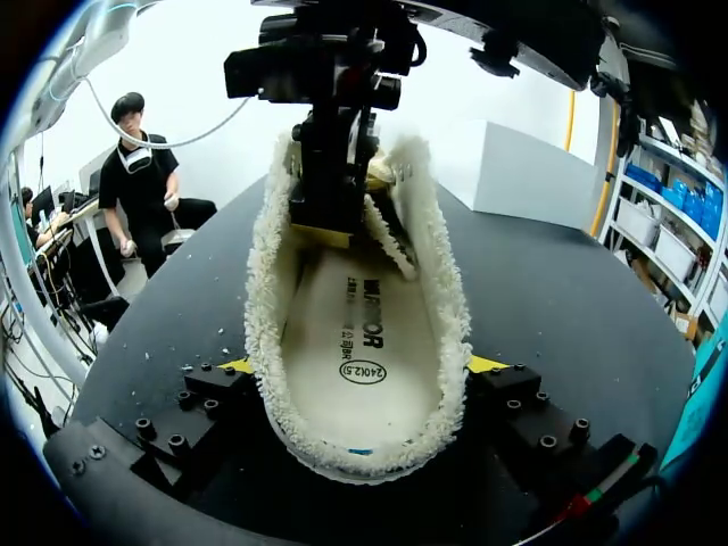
Find the depth of the spot at pixel (x=296, y=305).
0.117 m.

closest to cam between the spot at pixel (x=266, y=337) and the spot at pixel (x=215, y=241)?
The spot at pixel (x=266, y=337).

Which is the more distant of the spot at pixel (x=411, y=388) and the spot at pixel (x=539, y=120)?
The spot at pixel (x=539, y=120).

Camera distance of the spot at pixel (x=262, y=330)?
0.070 m.

What is the distance between the camera and the spot at pixel (x=224, y=378)?
0.065 m.

how far is the spot at pixel (x=539, y=120) from the spot at pixel (x=215, y=241) in real life
2.001 m.

